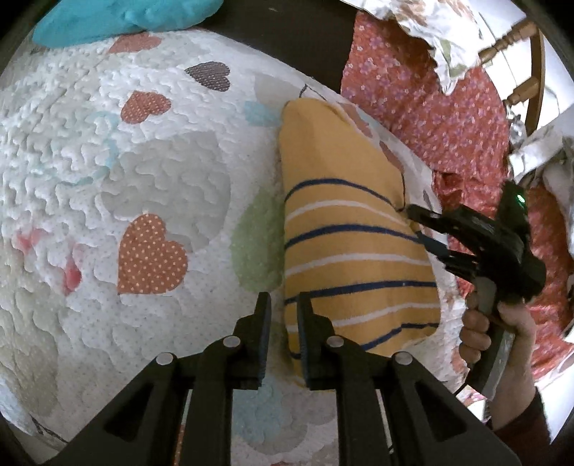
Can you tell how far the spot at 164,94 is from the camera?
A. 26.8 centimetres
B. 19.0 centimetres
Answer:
B
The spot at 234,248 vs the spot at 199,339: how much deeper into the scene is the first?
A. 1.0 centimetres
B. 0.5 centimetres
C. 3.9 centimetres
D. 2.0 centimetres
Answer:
C
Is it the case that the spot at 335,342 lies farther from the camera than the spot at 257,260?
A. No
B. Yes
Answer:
A
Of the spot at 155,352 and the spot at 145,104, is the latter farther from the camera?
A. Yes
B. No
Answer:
A
